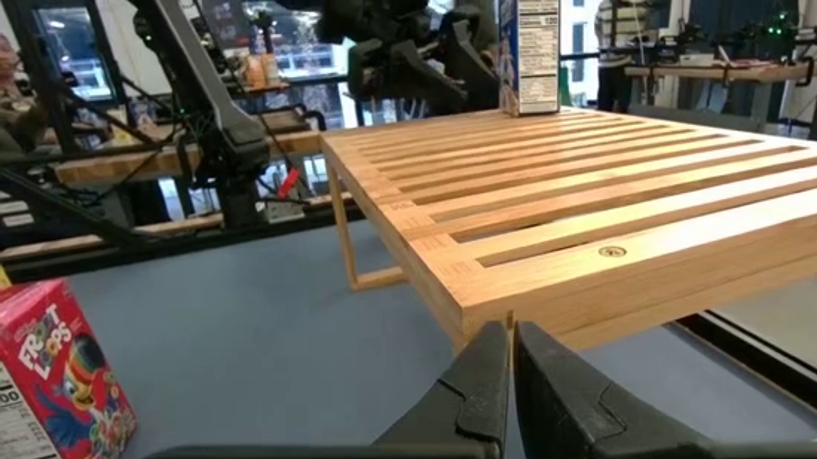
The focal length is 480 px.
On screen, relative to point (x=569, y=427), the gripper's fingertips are higher.
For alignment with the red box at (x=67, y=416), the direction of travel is left.
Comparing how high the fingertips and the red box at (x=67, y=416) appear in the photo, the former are higher.
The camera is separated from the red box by 28.5 centimetres.
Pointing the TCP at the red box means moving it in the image down.
